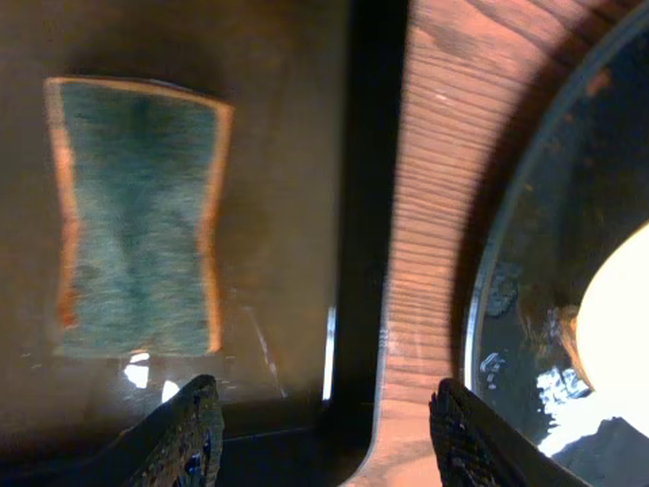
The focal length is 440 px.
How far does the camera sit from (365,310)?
7.03 inches

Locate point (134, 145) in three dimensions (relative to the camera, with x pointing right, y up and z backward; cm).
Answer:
(-5.9, 3.0, -13.6)

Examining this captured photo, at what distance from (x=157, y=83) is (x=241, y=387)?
12.9cm

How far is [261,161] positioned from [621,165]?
0.621ft

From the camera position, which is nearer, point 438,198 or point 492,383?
point 438,198

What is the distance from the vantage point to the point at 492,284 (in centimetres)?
21.8

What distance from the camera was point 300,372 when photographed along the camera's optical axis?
20.2 cm

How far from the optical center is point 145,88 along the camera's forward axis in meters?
0.134

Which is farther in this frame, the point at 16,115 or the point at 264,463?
the point at 264,463

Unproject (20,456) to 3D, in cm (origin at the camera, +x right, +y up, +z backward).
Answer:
(-12.0, -8.4, -17.1)

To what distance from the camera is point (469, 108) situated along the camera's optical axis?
0.200 meters

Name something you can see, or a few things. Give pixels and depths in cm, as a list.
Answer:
- green sponge (134, 217): 14.0 cm

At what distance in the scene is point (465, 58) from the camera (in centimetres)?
19.3

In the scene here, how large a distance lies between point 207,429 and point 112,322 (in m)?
0.076

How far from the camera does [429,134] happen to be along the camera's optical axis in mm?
197

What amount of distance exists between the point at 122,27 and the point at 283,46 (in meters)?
0.056

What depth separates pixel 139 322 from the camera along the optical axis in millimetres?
149

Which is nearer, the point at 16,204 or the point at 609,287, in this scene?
the point at 16,204
